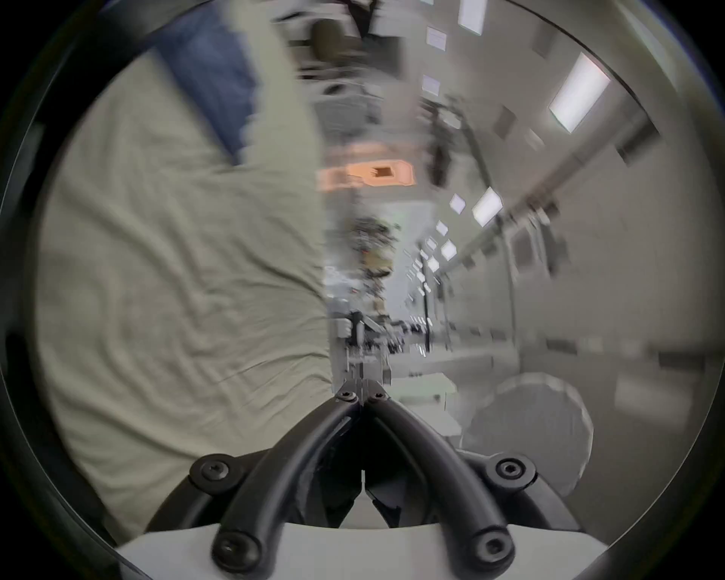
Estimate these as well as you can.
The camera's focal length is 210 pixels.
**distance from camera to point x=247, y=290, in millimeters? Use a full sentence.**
The distance from the camera to point x=247, y=290 is 401 mm.

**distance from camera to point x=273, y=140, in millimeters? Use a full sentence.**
The distance from the camera to point x=273, y=140 is 377 mm.

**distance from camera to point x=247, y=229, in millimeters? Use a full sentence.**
The distance from the camera to point x=247, y=229 is 374 mm.

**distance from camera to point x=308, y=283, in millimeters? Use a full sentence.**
The distance from the camera to point x=308, y=283 is 760 mm.

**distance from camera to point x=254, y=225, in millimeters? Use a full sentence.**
The distance from the camera to point x=254, y=225 is 393 mm.

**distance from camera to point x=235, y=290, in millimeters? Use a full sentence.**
The distance from the camera to point x=235, y=290 is 362 mm.

